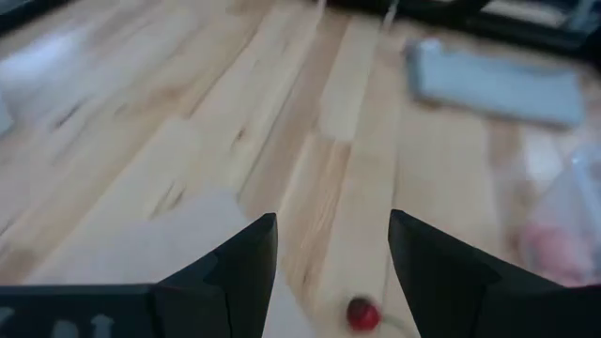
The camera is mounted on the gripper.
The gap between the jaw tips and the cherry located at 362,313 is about 4.1 inches.
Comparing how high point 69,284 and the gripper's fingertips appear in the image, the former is lower.
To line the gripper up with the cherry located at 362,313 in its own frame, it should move 1.0 inches right and 3.5 inches down.
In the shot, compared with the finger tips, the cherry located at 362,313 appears lower.
